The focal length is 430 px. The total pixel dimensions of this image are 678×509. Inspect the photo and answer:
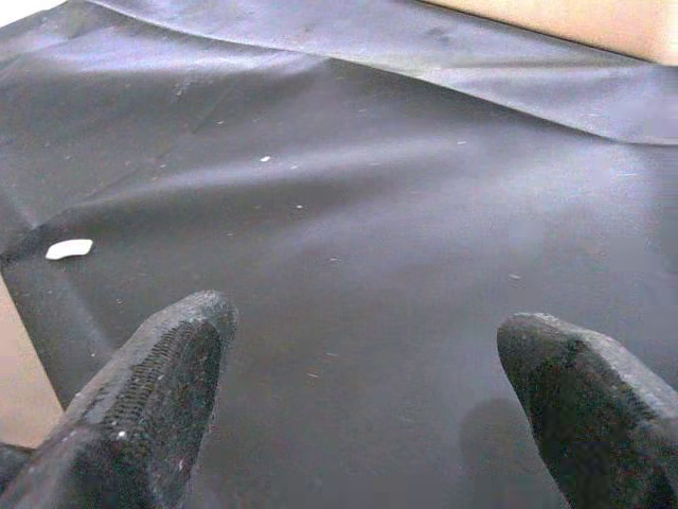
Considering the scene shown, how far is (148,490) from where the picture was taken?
6.2 cm

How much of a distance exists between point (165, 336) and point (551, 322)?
0.244ft

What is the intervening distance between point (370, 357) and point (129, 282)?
0.117m

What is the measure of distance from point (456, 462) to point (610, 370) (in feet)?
0.225

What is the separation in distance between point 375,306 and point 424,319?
0.062 ft

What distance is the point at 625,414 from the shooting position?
6.3cm

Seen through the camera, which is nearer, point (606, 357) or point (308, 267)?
point (606, 357)

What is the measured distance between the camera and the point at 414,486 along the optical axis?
0.121m

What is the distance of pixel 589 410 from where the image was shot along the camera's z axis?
0.230 feet

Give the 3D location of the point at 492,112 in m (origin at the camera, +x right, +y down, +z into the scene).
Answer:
(0.073, -0.070, 0.211)

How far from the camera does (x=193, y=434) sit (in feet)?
0.253

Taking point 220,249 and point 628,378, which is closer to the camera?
point 628,378

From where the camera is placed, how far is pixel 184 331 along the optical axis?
78mm

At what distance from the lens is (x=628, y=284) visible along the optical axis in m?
0.150

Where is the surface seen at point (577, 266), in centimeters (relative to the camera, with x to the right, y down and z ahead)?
(8.6, 0.5, 15.8)

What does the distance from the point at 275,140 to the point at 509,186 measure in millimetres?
125

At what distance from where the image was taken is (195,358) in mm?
77

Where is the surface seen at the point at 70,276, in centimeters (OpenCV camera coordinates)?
(-13.0, 1.0, 20.5)

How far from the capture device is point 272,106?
258 millimetres

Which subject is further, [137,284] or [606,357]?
[137,284]
